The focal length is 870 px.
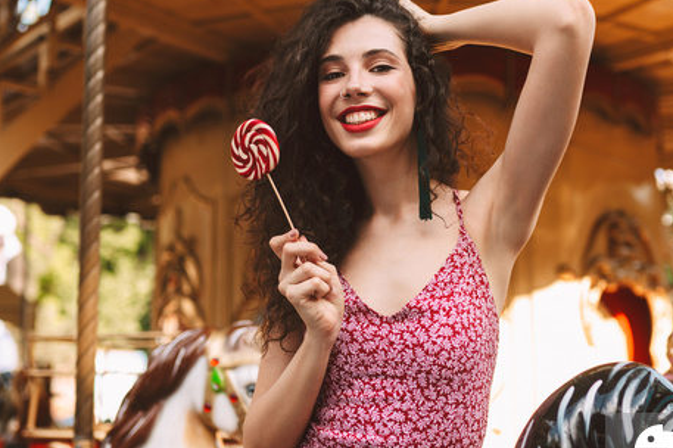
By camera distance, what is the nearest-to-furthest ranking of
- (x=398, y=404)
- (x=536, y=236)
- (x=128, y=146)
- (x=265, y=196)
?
(x=398, y=404), (x=265, y=196), (x=536, y=236), (x=128, y=146)

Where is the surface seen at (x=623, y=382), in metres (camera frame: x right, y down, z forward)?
(0.48, 0.26, 1.42)

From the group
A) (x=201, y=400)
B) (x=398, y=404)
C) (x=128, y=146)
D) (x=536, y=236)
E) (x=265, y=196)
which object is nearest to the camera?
(x=398, y=404)

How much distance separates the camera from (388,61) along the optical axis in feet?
5.19

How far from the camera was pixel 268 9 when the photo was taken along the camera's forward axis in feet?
22.6

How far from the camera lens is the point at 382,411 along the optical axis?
1413 mm

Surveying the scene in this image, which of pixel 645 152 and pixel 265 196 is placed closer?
pixel 265 196

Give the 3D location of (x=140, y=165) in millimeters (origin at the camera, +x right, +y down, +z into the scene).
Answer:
(-2190, -650, 9847)

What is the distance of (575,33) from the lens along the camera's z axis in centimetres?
148

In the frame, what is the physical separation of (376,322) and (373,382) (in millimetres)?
100

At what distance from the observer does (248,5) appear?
6.80 meters

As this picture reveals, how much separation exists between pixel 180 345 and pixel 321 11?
6.81 feet

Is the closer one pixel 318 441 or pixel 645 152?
pixel 318 441

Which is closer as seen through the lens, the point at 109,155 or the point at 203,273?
the point at 203,273

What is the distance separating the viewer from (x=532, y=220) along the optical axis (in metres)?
1.56

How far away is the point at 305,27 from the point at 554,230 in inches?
236

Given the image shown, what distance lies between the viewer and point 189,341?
11.4 feet

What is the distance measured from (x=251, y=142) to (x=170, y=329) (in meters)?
6.43

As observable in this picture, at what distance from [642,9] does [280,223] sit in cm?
574

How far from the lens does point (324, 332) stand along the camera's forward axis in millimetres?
1393

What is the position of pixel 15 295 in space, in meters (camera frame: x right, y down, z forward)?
(-7.41, 1.66, 20.40)

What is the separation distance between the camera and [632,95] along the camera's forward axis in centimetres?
808

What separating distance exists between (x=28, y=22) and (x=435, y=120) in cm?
698
